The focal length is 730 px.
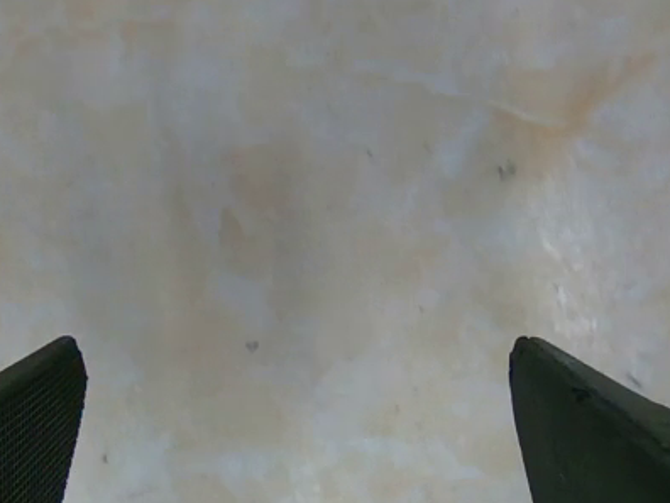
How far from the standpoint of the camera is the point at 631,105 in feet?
0.793

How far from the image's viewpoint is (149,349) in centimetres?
24.1

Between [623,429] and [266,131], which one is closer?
[623,429]

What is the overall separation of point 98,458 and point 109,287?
0.194ft

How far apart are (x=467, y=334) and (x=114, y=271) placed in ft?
0.391

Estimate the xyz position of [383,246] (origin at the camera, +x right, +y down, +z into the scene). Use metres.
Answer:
(0.015, -0.002, 0.242)

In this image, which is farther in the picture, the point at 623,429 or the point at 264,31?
the point at 264,31

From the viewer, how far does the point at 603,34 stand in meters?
0.239

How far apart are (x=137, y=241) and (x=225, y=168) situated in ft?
0.123

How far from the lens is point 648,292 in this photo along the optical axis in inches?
9.77

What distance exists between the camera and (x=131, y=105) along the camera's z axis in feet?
0.765

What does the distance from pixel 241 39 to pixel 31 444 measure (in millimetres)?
154

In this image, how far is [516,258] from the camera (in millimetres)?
245

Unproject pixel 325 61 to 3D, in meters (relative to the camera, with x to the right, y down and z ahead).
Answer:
(-0.003, -0.061, 0.235)

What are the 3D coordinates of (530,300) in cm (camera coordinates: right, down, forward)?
(6.4, 1.6, 24.6)

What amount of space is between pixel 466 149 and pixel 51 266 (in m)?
0.141

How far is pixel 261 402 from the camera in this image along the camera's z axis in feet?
0.804

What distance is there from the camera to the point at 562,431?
0.121 meters

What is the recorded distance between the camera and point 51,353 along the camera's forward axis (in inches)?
5.17

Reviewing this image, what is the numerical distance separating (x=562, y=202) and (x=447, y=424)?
8.3 cm
